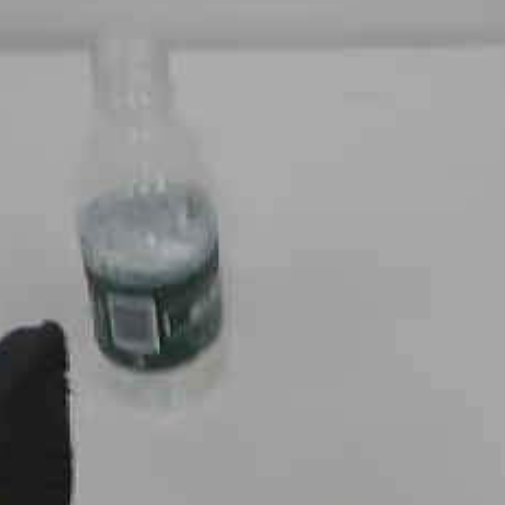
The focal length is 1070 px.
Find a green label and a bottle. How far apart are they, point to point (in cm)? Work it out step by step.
Green label: pixel (154, 326), depth ~ 46.7 cm
Bottle: pixel (147, 221), depth ~ 44.6 cm
Offset in the image plane ~ 4.7 cm
Depth offset = 46.7 - 44.6 = 2.1 cm
Total distance = sqrt(offset in the image plane**2 + depth offset**2) = sqrt(4.7**2 + 2.1**2) = 5.1 cm
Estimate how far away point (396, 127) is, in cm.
67.8
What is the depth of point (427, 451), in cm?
48.1
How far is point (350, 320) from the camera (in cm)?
54.6
